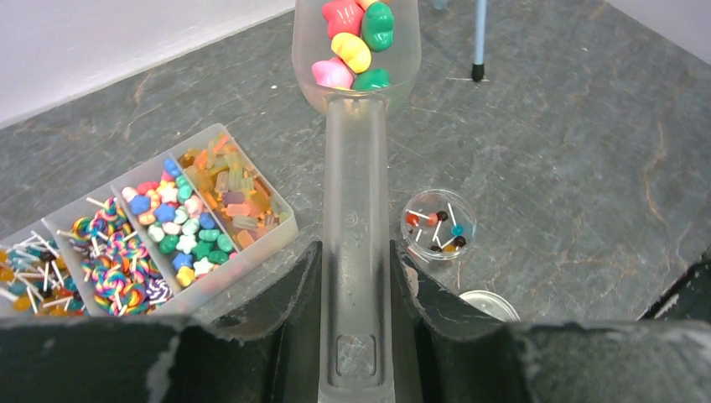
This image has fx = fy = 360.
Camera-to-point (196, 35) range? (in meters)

approx. 0.606 metres

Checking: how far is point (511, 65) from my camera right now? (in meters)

approx. 0.601 metres

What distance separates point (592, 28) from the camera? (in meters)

approx. 0.651 metres

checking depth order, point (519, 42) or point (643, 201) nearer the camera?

point (643, 201)

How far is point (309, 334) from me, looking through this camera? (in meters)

approx. 0.088 metres

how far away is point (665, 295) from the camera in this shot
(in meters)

approx. 0.425 metres

